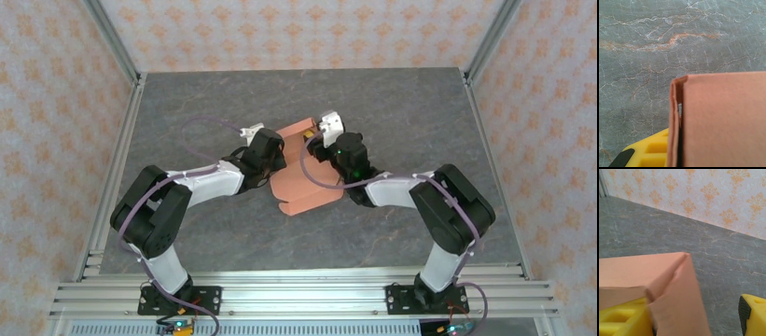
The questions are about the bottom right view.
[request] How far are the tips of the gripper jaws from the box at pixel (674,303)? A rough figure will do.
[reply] Approx. 0.03 meters.
